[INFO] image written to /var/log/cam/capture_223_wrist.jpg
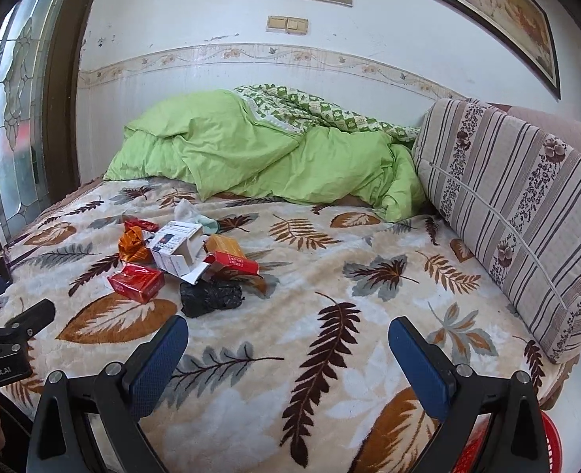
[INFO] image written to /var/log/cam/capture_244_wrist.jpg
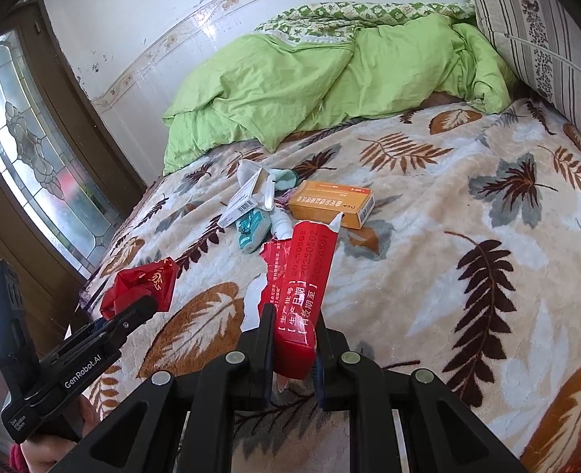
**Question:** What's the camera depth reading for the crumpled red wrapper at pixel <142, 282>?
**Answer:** 18.8 centimetres.

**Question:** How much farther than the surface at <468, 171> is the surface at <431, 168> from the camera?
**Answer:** 4.7 centimetres.

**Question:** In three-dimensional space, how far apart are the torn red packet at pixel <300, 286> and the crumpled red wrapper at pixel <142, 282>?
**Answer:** 16.6 centimetres.

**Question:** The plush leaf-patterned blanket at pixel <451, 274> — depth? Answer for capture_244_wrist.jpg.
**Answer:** 17.5 centimetres.

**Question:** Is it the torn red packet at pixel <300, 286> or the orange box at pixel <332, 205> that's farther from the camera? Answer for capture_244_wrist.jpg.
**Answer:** The orange box.

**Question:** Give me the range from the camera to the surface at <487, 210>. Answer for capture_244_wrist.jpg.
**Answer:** 20.2 centimetres.

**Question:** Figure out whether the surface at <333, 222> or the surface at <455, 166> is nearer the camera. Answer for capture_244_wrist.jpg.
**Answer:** The surface at <333, 222>.

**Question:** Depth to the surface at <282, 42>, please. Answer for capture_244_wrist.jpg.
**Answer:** 51.1 centimetres.

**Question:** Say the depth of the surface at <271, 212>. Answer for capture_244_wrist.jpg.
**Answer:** 30.6 centimetres.

